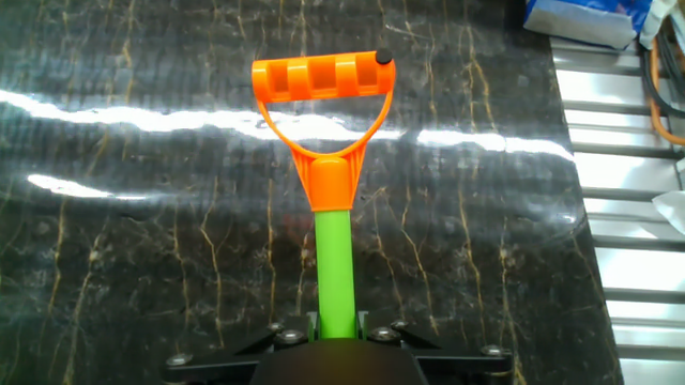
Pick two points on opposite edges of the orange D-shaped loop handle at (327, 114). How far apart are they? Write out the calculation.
True size ≈ 5.7 cm
Edges: (322, 56), (336, 210)
Size in the image = √((336 − 322)² + (210 − 56)²) = 155 px
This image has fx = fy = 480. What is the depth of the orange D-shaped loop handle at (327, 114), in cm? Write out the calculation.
Distance = focal length × true size ÷ size in the image = 480 × 5.7 ÷ 155 = 17.7 cm
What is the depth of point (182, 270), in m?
0.34
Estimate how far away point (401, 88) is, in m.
0.41
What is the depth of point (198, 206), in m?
0.35
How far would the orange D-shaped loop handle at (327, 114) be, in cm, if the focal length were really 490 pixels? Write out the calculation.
Distance = focal length × true size ÷ size in the image = 490 × 5.7 ÷ 155 = 18.0 cm
